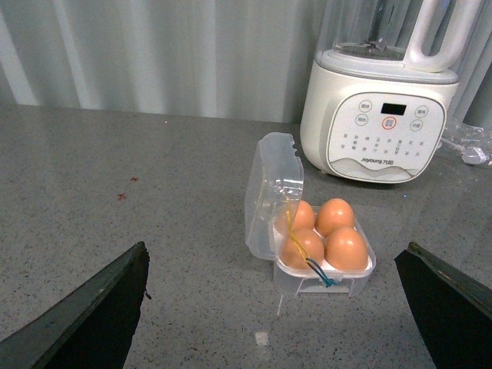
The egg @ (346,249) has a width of 3.8cm.
